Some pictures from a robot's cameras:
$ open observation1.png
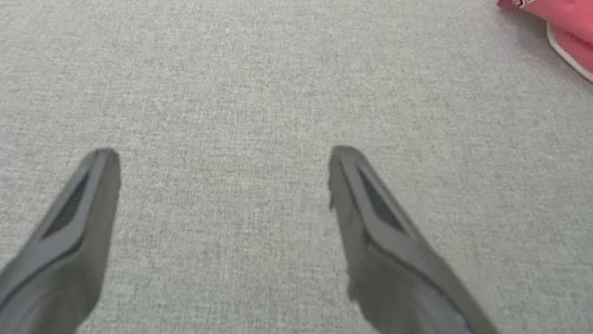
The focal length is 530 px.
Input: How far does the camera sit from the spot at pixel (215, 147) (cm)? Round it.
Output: Somewhere near 21 centimetres.
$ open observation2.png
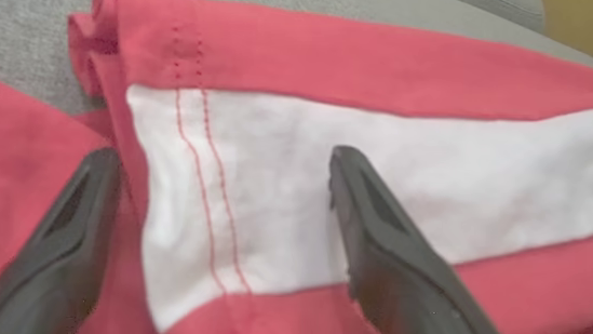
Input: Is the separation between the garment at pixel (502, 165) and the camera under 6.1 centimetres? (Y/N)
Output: N
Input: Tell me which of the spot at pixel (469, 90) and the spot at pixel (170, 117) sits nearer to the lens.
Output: Looks like the spot at pixel (170, 117).
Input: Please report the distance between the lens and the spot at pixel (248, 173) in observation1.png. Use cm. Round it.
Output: Looks like 21 centimetres.
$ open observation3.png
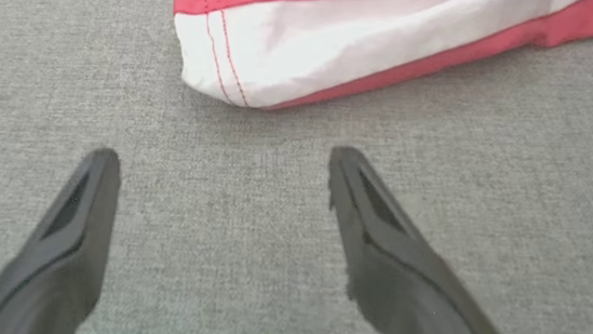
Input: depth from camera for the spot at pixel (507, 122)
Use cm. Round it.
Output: Close to 18 centimetres.
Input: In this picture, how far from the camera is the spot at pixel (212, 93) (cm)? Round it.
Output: 16 centimetres from the camera.
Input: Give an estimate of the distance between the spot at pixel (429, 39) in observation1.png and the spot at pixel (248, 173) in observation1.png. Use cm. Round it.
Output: The distance is about 15 centimetres.
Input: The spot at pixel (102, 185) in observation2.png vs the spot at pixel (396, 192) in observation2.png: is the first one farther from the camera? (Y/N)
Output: N
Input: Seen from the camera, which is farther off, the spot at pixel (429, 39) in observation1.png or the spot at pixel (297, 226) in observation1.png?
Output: Farther: the spot at pixel (429, 39) in observation1.png
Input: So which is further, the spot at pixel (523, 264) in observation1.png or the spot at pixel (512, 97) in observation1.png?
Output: The farther one is the spot at pixel (512, 97) in observation1.png.
